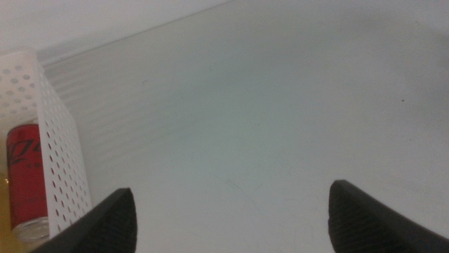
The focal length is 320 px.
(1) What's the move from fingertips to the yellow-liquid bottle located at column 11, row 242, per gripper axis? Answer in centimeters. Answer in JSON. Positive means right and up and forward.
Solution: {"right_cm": -23.8, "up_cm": -17.3, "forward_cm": 18.1}
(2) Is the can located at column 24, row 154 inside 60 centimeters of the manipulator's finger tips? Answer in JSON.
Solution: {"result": true}
